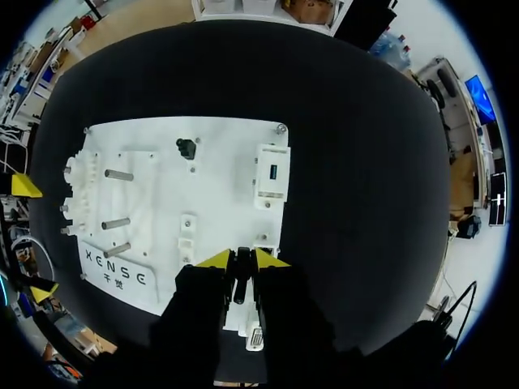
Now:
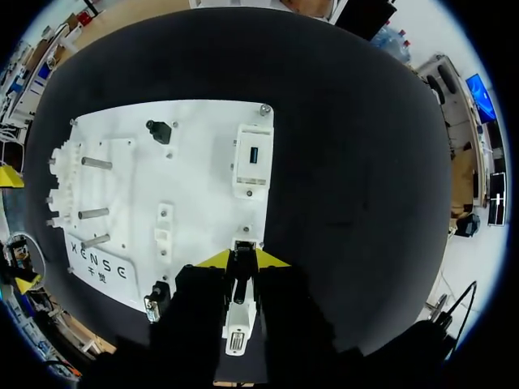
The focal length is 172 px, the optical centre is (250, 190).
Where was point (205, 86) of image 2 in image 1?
[223, 103]
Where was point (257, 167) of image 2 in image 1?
[276, 182]
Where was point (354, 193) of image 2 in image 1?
[359, 203]
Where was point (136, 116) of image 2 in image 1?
[156, 129]
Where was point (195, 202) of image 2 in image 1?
[217, 213]
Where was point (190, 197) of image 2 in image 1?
[213, 208]
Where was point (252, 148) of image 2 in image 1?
[272, 166]
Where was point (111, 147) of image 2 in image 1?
[132, 159]
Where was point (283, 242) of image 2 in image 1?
[295, 248]
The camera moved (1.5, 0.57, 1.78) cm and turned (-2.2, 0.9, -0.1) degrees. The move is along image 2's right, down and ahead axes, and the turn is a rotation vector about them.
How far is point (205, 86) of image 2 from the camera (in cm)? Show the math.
In image 1: (223, 103)
Lens distortion: too large to triangulate
Depth by eye ≈ 15.5 cm
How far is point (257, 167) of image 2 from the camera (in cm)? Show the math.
In image 1: (276, 182)
Lens distortion: small
Corrected for the turn = (276, 182) rotated by (2.2, -0.9, 0.1) degrees = (273, 175)
Disparity in x = 273 − 257 = 16 px
Pixels from centre = 273 − 250 = 23 px
Depth = (focal length × move right − pixels from centre × move ahead) / disparity = (172 × 1.5 − 23 × 1.78) / 16 = (258 − 40.94) / 16 = 217.06 / 16 = 13.6 cm
